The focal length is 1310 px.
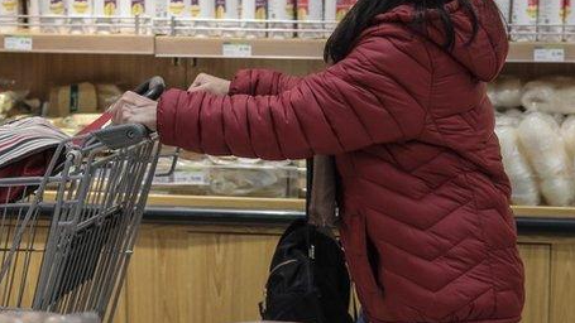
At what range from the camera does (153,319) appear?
4027mm

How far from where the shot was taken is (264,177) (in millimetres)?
4000

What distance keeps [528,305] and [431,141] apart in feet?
4.38

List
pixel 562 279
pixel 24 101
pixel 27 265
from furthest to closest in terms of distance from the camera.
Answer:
1. pixel 24 101
2. pixel 562 279
3. pixel 27 265

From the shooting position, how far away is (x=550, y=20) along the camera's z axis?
419 centimetres

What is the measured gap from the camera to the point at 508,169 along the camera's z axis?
396 cm

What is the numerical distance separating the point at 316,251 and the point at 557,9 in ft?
4.97

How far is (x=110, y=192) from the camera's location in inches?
96.9

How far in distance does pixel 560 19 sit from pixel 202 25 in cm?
115

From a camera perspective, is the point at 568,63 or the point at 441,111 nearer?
the point at 441,111

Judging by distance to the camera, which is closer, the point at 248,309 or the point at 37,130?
the point at 37,130

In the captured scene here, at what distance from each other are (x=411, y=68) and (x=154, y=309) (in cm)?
170

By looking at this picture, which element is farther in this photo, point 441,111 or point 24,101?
point 24,101

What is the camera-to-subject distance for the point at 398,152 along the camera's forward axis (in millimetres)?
2680

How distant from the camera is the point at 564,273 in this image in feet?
12.6

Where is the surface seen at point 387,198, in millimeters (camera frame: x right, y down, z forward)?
(206, 77, 2712)

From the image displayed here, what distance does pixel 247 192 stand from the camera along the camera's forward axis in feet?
13.1

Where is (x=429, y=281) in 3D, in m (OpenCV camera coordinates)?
(0.29, 0.25, 2.71)

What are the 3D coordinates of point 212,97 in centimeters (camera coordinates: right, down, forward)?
(-15, -13, 261)

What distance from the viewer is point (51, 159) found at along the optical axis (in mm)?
2471

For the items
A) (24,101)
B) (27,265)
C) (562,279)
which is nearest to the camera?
(27,265)

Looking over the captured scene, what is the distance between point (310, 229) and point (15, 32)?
66.0 inches

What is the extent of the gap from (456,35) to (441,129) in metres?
0.20
